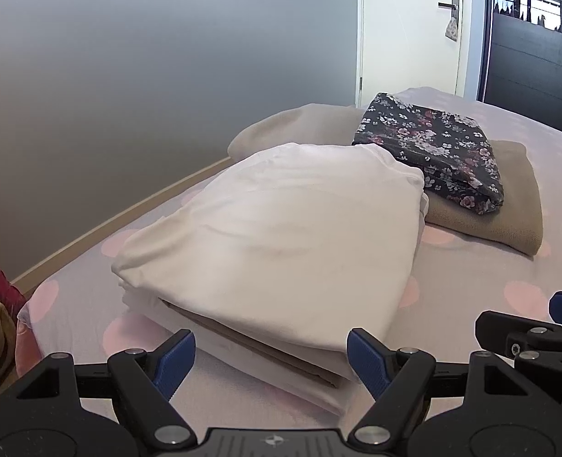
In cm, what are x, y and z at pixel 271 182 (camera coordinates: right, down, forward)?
(-1.1, -5.1, 37.1)

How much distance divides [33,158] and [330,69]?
1.889 meters

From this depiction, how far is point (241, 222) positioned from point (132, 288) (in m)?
0.121

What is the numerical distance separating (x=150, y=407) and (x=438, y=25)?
2563 millimetres

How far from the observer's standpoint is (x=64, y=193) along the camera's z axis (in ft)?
3.725

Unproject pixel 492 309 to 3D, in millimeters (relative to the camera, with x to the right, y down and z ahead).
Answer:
(253, 92, 343)

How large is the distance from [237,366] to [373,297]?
0.405 feet

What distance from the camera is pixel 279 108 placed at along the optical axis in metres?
1.920

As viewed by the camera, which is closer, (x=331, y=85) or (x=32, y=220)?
(x=32, y=220)

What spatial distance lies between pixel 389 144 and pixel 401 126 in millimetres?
72

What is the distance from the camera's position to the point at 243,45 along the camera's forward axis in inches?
60.57

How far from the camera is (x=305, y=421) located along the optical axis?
0.256 m

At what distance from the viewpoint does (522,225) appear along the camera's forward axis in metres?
0.394

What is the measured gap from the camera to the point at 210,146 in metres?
1.642

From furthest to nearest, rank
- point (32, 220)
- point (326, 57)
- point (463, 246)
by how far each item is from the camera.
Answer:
point (326, 57)
point (32, 220)
point (463, 246)

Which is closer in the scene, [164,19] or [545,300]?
[545,300]

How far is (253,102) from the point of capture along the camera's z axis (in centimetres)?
174.8

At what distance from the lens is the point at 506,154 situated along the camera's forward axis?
1.673 ft

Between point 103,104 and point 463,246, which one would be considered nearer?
point 463,246

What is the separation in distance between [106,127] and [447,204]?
1.235m

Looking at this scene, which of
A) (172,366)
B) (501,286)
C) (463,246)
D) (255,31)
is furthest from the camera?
(255,31)

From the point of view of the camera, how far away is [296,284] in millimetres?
265

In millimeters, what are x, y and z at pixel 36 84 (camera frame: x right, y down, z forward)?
(-849, -526, 896)
